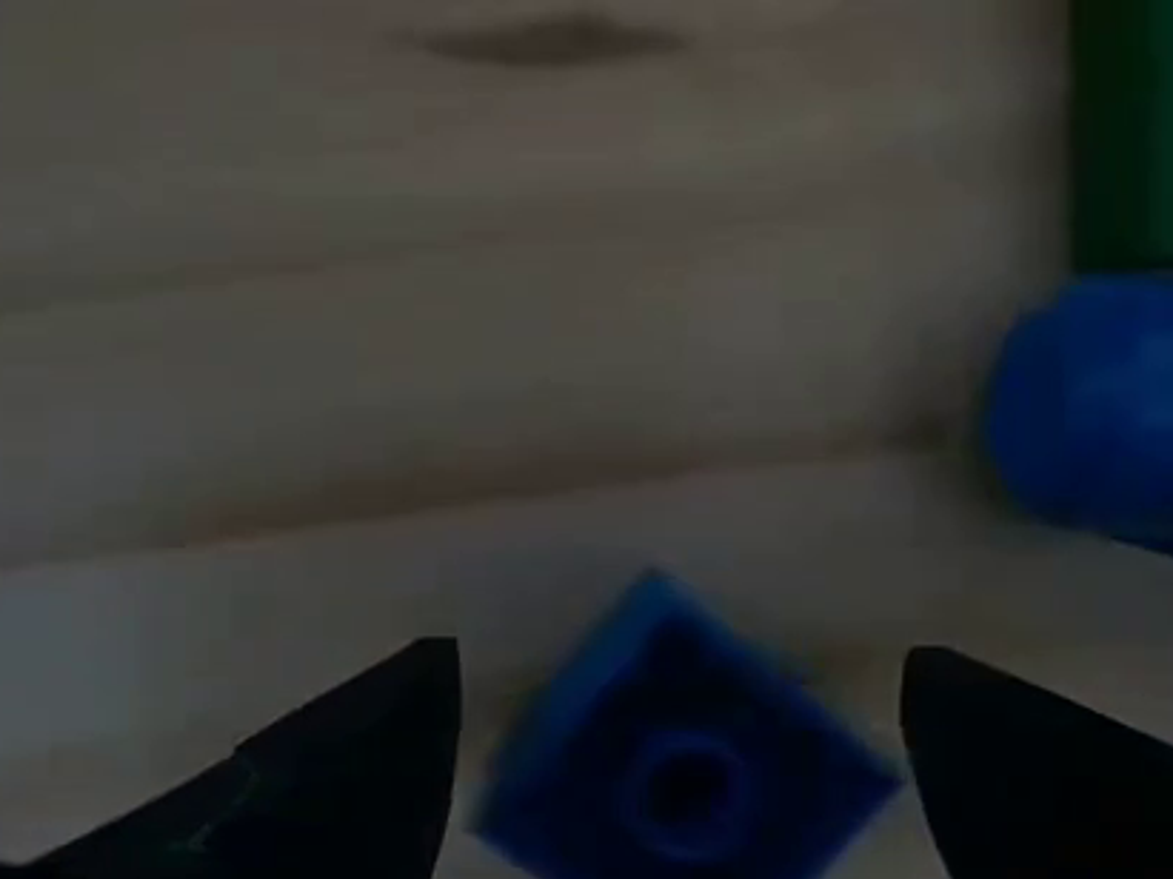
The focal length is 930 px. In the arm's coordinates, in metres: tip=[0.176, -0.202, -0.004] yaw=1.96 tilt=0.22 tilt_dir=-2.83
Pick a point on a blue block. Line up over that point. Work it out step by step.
Blue block: at (689, 786)
Where the gripper would land: (693, 675)
Gap right in the picture: about -0.002 m
Gap up in the picture: about -0.007 m
Picture right, in the arm's axes = (cos(yaw), sin(yaw)) = (cos(1.96), sin(1.96)) = (-0.379, 0.925)
Picture up, in the arm's axes = (-sin(yaw), cos(yaw)) = (-0.925, -0.379)
Move = gap right * picture right + gap up * picture up = -0.002 * (-0.379, 0.925) + (-0.007) * (-0.925, -0.379) = (0.007, 0.001) m
Goal = tip + move = (0.176, -0.202) + (0.007, 0.001) = (0.183, -0.201) m
Length of the move = sqrt(0.007^2 + 0.001^2) = 0.007 m
Lined up before the move (within 0.02 m)? 0.007 < 0.02, so yes
